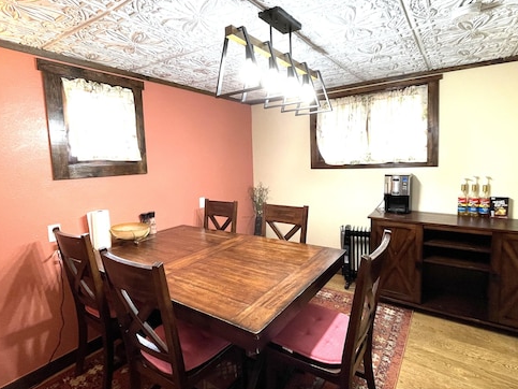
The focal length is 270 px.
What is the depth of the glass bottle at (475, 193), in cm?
257.6
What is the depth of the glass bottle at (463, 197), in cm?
262.7
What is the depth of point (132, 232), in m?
2.15
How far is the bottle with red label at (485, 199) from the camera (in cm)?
254.1
